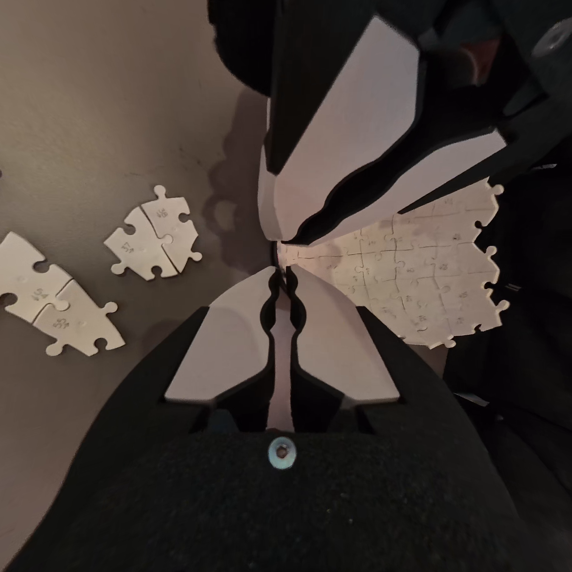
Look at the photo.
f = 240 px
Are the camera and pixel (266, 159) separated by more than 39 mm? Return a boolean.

True

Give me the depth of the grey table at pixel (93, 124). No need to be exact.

118 mm

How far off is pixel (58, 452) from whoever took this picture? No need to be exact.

122 mm

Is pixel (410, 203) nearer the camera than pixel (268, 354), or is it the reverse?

Pixel (268, 354)

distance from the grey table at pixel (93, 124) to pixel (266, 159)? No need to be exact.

107 mm

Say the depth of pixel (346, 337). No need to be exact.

81 mm

